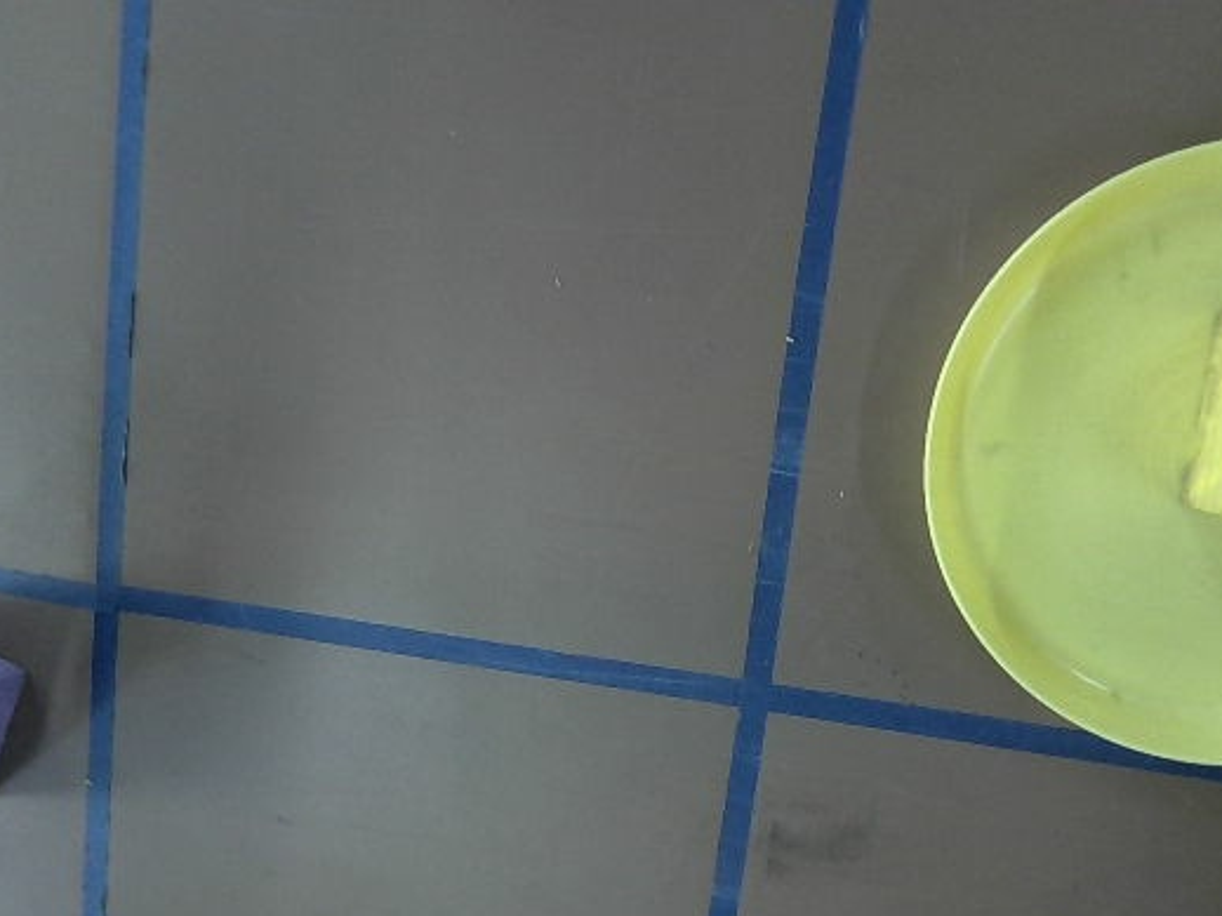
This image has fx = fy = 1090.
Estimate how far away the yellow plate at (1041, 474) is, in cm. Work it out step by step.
Physical size ≈ 17.6 cm
Edges: (1147, 163), (1147, 752)
Apparent size = 752 − 163 = 589 px
Depth = focal length × physical size / apparent size = 1090 × 17.6 / 589 = 32.6 cm
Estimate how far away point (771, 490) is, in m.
0.350
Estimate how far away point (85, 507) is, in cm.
37.6
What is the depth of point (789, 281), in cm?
33.8
